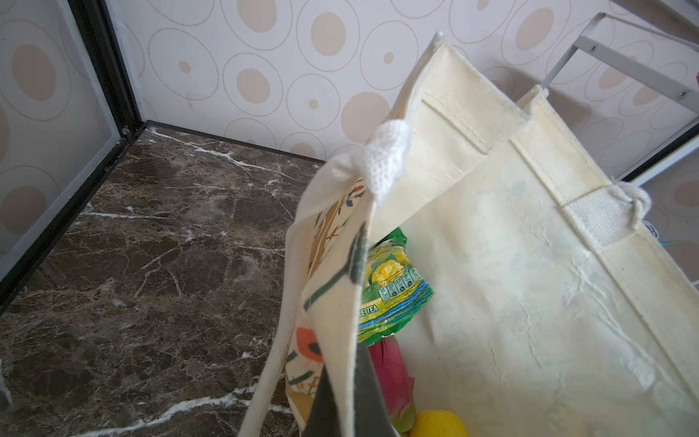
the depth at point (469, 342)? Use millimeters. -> ~262 mm
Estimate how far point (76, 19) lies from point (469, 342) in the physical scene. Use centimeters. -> ~63.2 cm
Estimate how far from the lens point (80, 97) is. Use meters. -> ~0.369 m
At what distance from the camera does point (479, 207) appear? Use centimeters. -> ~23.0 cm
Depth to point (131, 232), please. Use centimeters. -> ~32.0 cm
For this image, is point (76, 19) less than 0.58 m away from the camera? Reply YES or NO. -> YES
